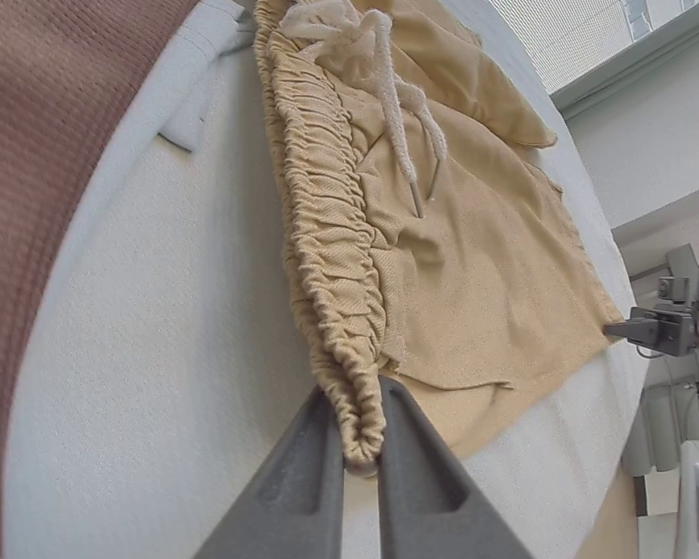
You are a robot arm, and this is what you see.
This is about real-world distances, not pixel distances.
Q: Between the spot at x=102, y=86 and the spot at x=321, y=313, what's the distance? Roughly is fine.
A: My estimate is 8 centimeters.
Q: Between the spot at x=612, y=42 and the spot at x=217, y=350, what's the distance? Roughly is fine.
A: My estimate is 227 centimeters.
Q: Between the spot at x=197, y=271 and the spot at x=536, y=128, what's the distance? Roughly is fine.
A: My estimate is 40 centimeters.
Q: Depth difference? the spot at x=612, y=42 vs. the spot at x=197, y=271. Roughly is fine.
A: By about 119 centimeters.
Q: depth of the spot at x=217, y=350
Roughly is fine.
A: Roughly 10 centimeters.
